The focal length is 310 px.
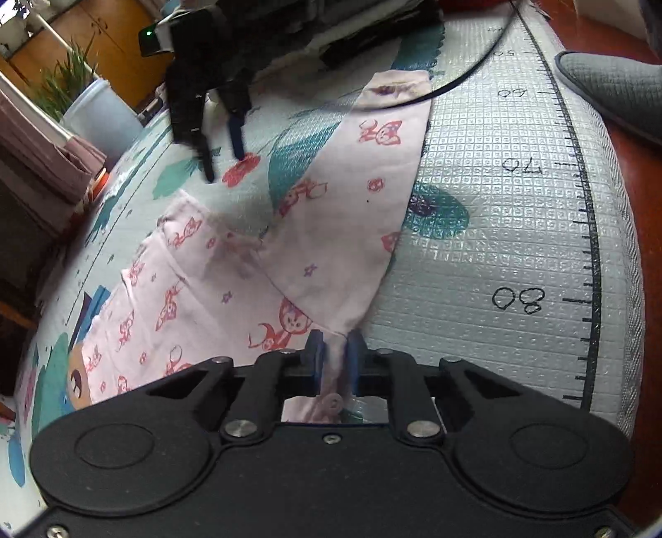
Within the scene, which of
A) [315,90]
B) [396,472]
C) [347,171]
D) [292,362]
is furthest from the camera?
[315,90]

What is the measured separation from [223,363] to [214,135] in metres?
0.51

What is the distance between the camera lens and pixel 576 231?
0.14 meters

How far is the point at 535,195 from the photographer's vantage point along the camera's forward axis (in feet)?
0.52

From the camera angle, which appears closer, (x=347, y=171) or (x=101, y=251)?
(x=347, y=171)

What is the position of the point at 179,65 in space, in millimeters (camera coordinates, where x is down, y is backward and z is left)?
(-174, -198, 131)

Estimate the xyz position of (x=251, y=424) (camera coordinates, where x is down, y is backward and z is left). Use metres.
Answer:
(0.036, -0.062, 0.018)

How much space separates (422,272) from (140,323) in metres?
0.30

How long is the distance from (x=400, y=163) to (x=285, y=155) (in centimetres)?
14.1

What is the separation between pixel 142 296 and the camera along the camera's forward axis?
31.5 centimetres

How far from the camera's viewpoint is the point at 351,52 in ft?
1.30

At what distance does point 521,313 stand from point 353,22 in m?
0.43

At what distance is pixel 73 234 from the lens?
31.87 inches

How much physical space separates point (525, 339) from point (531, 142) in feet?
0.48

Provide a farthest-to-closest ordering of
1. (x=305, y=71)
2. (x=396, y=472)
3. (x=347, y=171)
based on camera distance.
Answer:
1. (x=305, y=71)
2. (x=347, y=171)
3. (x=396, y=472)

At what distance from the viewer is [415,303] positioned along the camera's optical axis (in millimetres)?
165

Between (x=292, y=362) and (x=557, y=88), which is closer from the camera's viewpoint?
(x=292, y=362)

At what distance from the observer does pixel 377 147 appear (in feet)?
0.82

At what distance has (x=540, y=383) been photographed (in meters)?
0.11

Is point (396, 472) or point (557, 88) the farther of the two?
point (557, 88)

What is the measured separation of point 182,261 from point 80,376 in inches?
10.83

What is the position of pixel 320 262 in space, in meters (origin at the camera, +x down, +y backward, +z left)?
(-0.003, -0.211, 0.008)

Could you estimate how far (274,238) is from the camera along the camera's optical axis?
24.8 centimetres
